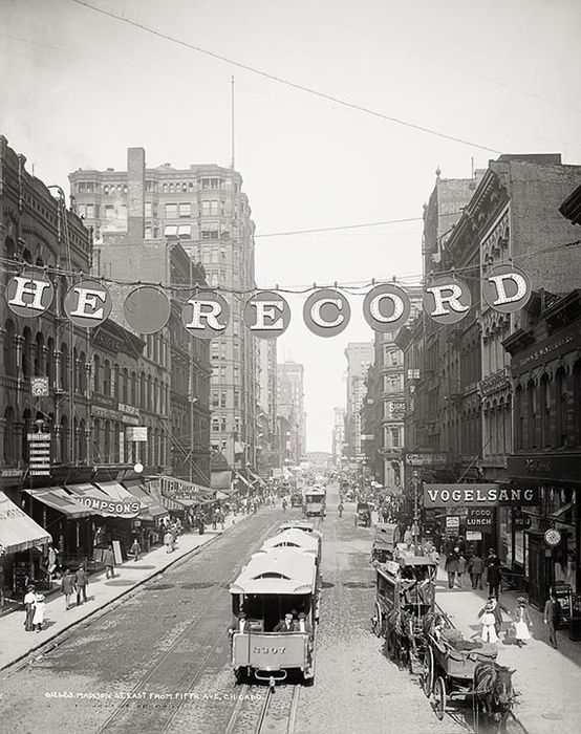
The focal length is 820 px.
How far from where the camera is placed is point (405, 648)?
19.9m

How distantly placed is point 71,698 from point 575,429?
17.2m

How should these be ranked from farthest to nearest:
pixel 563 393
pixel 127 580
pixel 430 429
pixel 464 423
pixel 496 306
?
pixel 430 429
pixel 464 423
pixel 127 580
pixel 563 393
pixel 496 306

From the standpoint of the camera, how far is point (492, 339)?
40.5m

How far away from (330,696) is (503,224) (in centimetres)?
2612

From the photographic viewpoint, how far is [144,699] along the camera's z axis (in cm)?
1678

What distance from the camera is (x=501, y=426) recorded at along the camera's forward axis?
3841 cm

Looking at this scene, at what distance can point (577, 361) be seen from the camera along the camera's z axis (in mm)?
25922

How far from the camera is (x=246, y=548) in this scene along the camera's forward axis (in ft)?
159

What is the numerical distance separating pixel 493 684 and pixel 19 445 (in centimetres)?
2302

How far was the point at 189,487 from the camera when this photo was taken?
62.1 meters

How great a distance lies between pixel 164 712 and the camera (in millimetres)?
15898

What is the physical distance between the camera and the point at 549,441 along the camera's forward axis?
2953 cm

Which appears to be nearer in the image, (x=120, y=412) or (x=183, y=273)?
(x=120, y=412)

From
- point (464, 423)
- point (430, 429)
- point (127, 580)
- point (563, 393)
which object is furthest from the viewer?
point (430, 429)

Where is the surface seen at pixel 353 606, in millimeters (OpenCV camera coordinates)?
(2226, 8407, 28625)

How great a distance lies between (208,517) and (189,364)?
55.8 ft

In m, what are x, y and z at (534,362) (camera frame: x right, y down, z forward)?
(9.25, -0.18, 30.94)

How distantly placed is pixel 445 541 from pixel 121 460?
67.3 feet

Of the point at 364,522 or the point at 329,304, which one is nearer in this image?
the point at 329,304

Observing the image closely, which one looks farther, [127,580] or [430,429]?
[430,429]

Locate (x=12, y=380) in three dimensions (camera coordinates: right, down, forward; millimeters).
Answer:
(-10670, 502, 31266)

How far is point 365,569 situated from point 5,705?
81.4 ft
